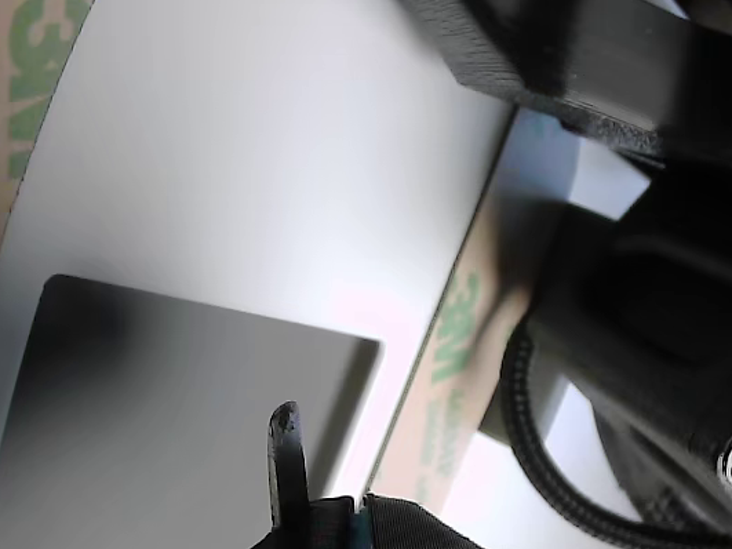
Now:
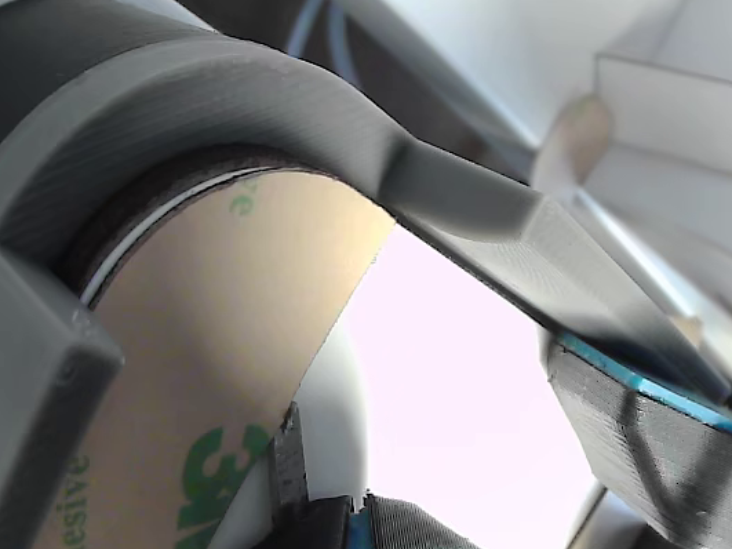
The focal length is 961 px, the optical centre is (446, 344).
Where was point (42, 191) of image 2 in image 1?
out of view
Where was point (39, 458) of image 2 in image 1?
out of view
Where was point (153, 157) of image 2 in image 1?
out of view
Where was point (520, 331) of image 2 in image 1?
out of view
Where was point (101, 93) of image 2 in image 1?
out of view
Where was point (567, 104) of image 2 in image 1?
out of view
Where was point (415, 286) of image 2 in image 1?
out of view
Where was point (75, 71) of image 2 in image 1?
out of view
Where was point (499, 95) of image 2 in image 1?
out of view
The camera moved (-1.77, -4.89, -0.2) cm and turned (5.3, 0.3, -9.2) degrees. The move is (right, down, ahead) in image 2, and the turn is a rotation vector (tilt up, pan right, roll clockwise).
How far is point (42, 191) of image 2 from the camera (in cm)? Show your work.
Same point in image 1: out of view, so can't triangulate
Depth ≈ 8.0 cm
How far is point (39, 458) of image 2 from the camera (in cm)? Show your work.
Same point in image 1: out of view, so can't triangulate
Depth ≈ 6.8 cm
